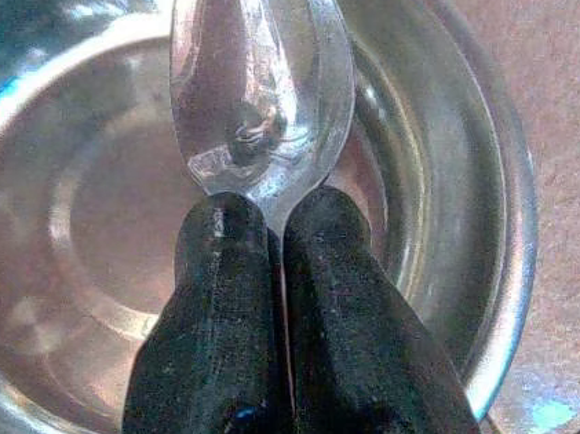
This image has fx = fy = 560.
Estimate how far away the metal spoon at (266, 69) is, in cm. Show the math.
True size ≈ 4.1 cm
Endpoints: (172, 66), (353, 73)
Size in pixels = √((353 - 172)² + (73 - 66)²) = 181 px
Distance = focal length × true size / size in pixels = 560 × 4.1 / 181 = 12.7 cm
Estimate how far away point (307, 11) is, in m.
0.114
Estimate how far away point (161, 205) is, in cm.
14.7
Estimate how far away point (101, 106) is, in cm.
15.6
